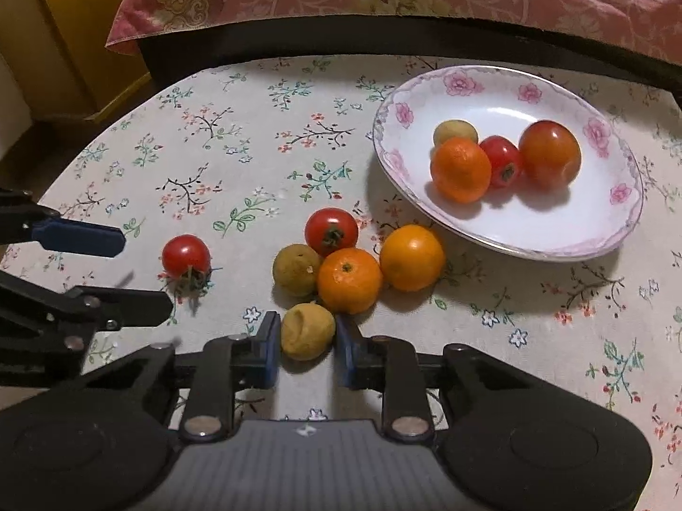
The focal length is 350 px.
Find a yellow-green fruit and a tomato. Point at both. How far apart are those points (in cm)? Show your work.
Yellow-green fruit: pixel (306, 324), depth ~ 15.1 cm
Tomato: pixel (330, 228), depth ~ 17.7 cm
Offset in the image plane ~ 4.4 cm
Depth offset = 17.7 - 15.1 = 2.6 cm
Straight-line distance = sqrt(offset in the image plane**2 + depth offset**2) = sqrt(4.4**2 + 2.6**2) = 5.1 cm
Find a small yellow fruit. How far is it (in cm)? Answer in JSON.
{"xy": [448, 125], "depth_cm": 20.0}
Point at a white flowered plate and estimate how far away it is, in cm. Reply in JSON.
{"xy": [583, 221], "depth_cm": 16.2}
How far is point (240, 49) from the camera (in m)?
0.363
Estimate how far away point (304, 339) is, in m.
0.150
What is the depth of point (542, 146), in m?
0.167
